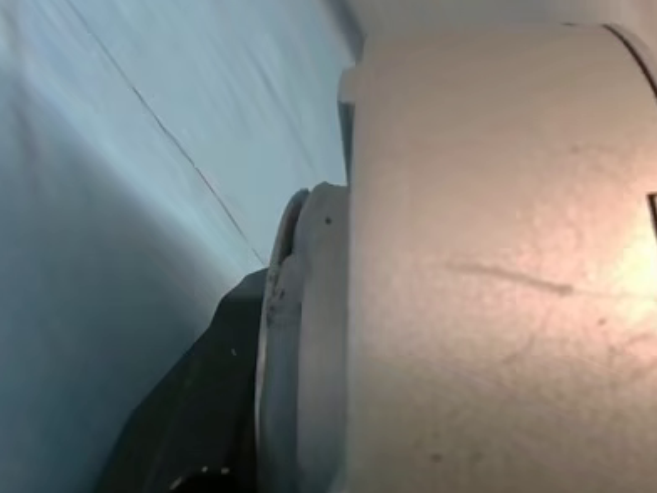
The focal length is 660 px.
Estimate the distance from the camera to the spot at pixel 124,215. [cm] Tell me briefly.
Somewhere near 10.7 centimeters.

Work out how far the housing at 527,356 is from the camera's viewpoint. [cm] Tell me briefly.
Maybe 5.7 centimeters.

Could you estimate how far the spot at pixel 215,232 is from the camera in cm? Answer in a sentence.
The depth is 14.1 centimeters.

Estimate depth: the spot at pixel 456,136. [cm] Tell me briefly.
Roughly 6.5 centimeters from the viewpoint.

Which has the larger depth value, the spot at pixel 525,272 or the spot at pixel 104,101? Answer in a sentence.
My answer is the spot at pixel 104,101.

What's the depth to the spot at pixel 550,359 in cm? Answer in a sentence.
It's about 5.7 centimeters away.

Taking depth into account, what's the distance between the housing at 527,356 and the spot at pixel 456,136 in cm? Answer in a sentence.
I'd say 2.3 centimeters.

